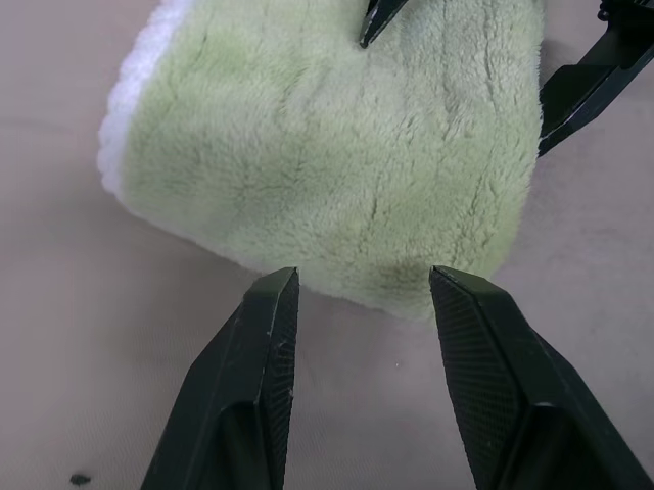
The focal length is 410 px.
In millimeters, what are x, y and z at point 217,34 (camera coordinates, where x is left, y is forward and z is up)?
(34, 122, 65)

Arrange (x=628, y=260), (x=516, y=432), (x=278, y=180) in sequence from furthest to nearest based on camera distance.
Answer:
(x=628, y=260), (x=278, y=180), (x=516, y=432)

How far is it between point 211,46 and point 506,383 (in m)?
0.119

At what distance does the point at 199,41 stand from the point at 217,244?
2.44 inches

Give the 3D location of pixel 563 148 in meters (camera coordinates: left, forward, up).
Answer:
(-0.091, 0.153, 0.038)

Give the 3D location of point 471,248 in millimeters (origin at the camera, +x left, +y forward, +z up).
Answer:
(-42, 118, -1)

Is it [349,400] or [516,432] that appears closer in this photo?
[516,432]

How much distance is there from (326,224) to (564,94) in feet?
0.323

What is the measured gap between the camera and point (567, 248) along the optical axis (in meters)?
0.140

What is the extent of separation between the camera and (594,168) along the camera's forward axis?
153 millimetres

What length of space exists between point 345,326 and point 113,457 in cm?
7.2

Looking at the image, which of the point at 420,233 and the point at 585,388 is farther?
the point at 420,233

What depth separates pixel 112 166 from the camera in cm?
11.8

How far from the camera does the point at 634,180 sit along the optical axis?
0.155 metres

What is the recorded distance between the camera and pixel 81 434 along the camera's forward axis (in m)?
0.109

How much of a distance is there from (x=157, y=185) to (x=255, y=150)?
0.098 ft

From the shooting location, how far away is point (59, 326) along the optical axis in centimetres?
12.0

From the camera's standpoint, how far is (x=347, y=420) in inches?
4.40

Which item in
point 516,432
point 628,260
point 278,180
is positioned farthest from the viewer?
point 628,260

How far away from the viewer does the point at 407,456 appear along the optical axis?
0.357ft

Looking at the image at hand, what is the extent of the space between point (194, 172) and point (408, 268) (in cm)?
6.4

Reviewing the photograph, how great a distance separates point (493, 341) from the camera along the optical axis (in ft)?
0.219

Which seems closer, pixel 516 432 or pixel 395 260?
pixel 516 432
